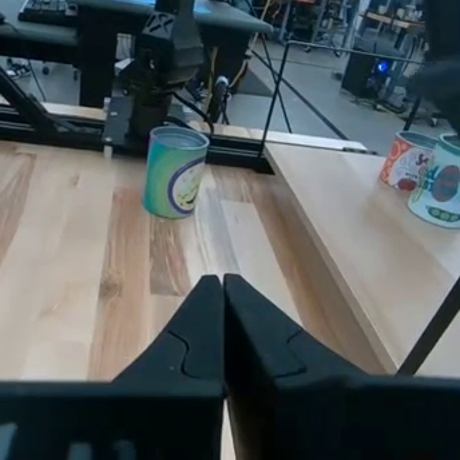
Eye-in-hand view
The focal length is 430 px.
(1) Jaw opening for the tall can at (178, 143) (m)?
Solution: 0.060 m
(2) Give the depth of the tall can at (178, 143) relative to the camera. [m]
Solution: 0.475 m
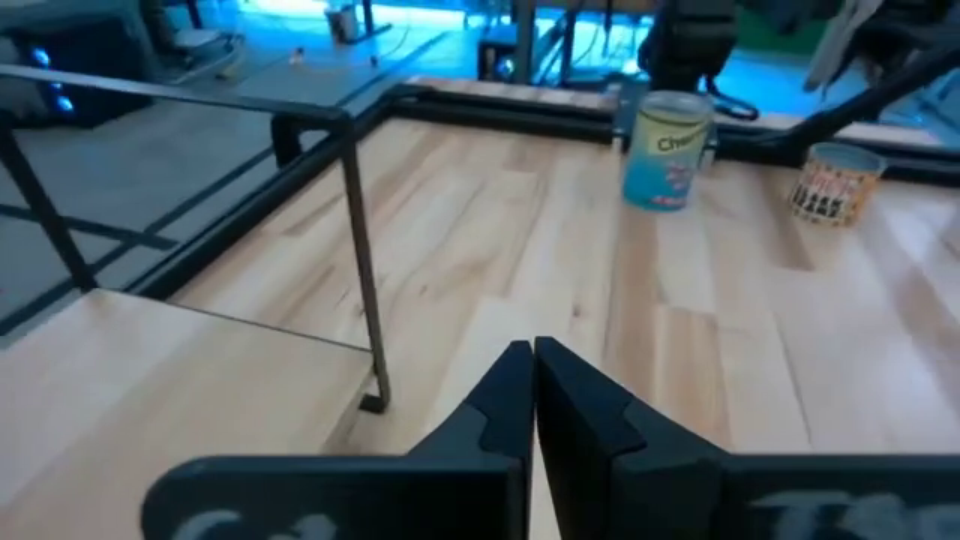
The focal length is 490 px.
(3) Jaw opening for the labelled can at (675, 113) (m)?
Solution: 0.063 m
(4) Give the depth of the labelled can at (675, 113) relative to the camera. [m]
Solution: 0.429 m
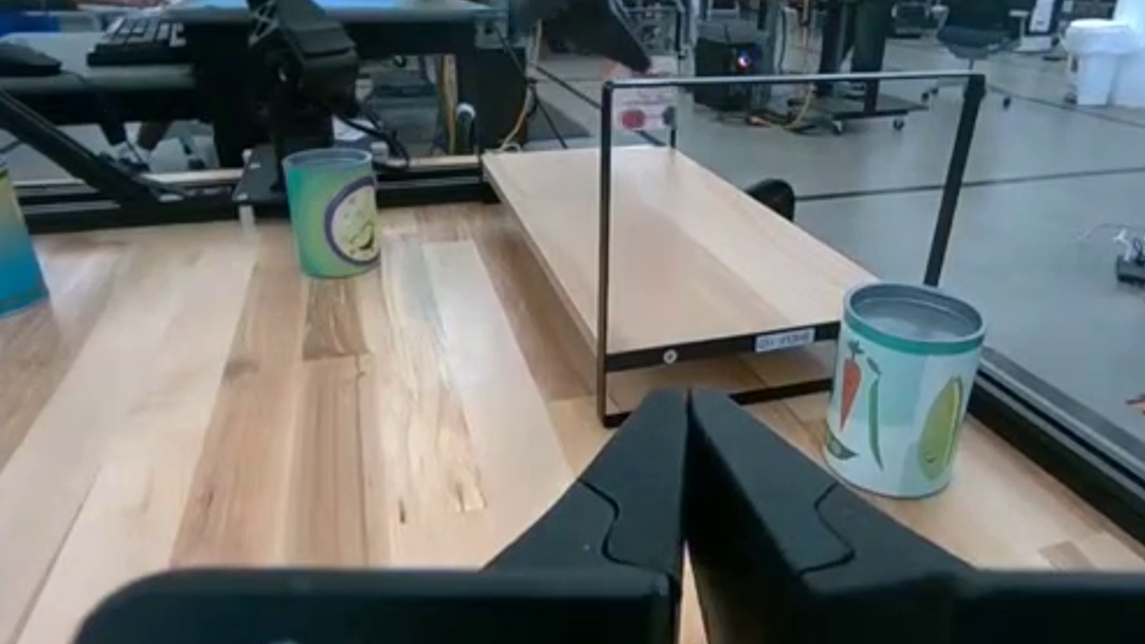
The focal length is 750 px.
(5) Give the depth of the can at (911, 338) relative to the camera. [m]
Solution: 0.326 m
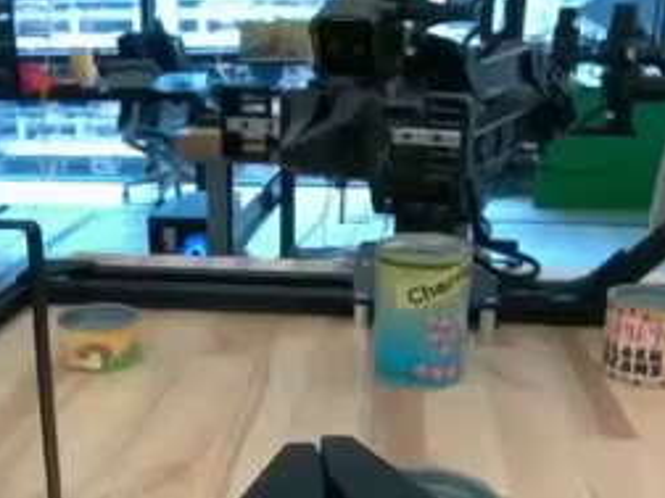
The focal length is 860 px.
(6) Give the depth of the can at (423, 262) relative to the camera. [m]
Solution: 0.581 m
